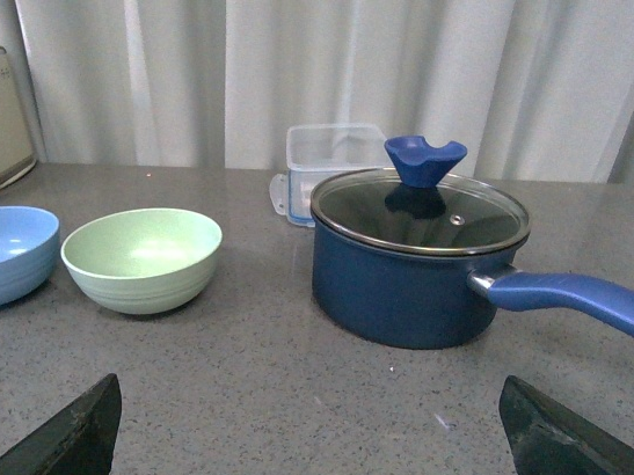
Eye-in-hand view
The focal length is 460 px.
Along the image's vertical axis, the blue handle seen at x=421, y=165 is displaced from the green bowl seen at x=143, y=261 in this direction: up.
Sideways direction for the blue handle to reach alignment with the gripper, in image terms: left.
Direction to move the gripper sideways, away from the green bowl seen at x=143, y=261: right.
